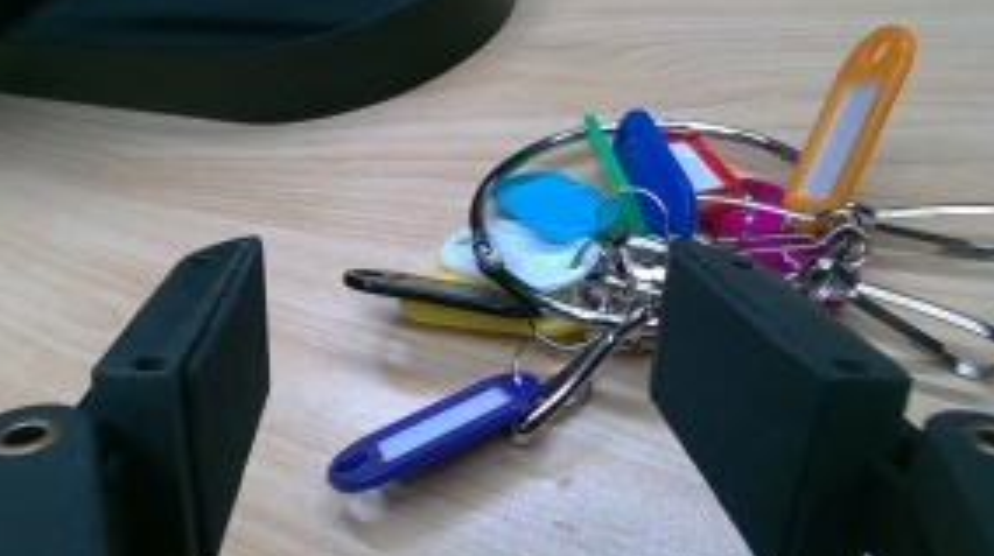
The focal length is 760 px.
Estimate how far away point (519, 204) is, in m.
0.20
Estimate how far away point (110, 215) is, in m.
0.26
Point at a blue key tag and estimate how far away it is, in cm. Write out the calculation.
Location: (477, 414)
Endpoints: (331, 482), (537, 384)
Apparent size = √((537 - 331)² + (482 - 384)²) = 228 px
True size ≈ 4.6 cm
Distance from the camera = focal length × true size / apparent size = 760 × 4.6 / 228 = 15.3 cm
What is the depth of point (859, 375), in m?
0.07
